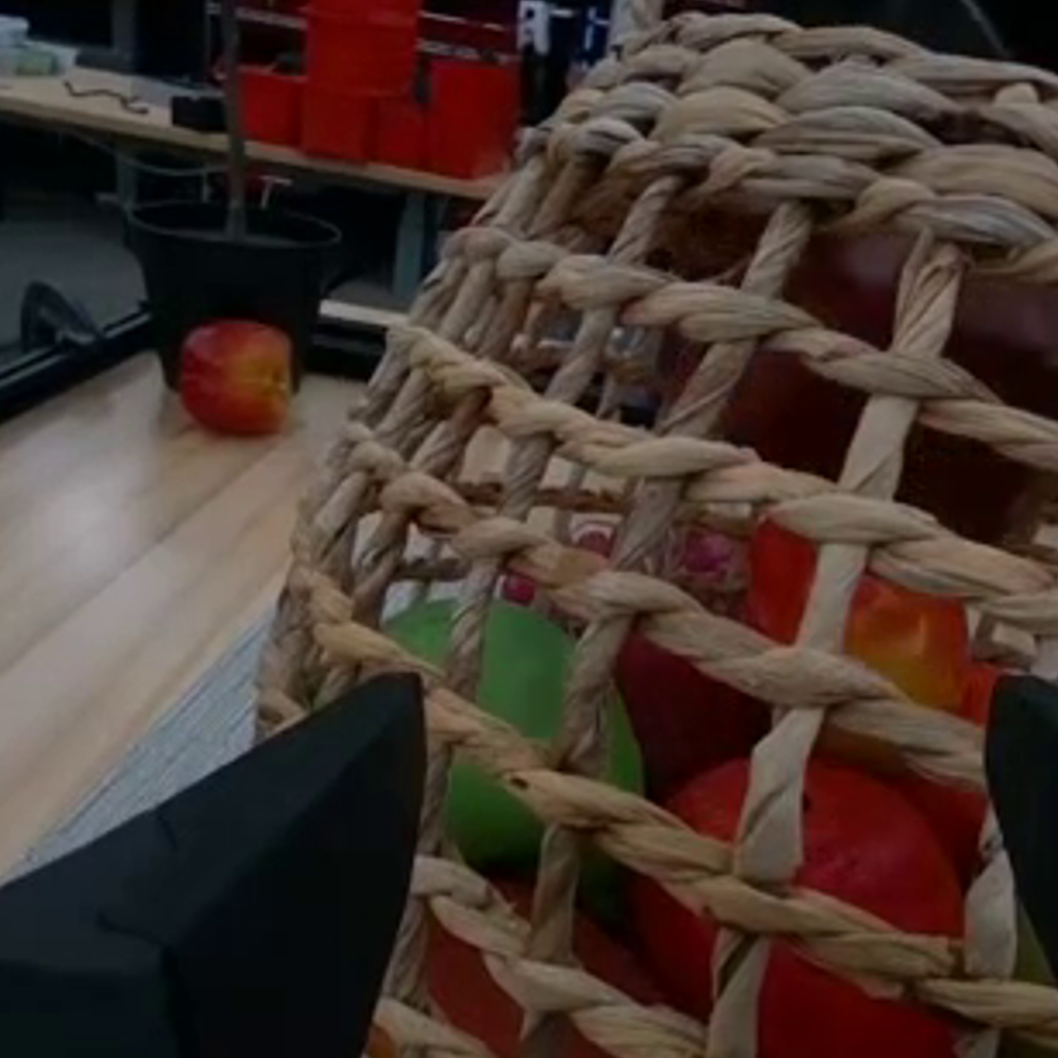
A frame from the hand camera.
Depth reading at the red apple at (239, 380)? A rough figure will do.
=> 62 cm
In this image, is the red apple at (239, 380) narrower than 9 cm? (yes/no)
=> yes
